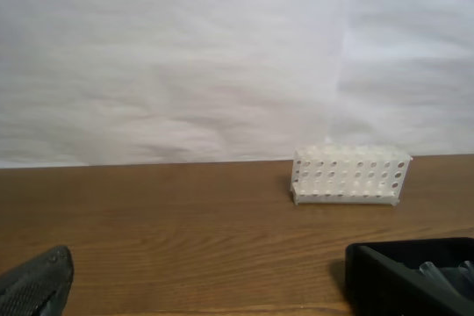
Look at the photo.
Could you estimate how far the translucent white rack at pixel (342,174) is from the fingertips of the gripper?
44.5 cm
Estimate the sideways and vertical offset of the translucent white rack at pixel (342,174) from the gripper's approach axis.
20.4 cm right; 16.4 cm down
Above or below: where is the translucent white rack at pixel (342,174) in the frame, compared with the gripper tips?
above
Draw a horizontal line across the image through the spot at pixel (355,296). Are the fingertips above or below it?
above
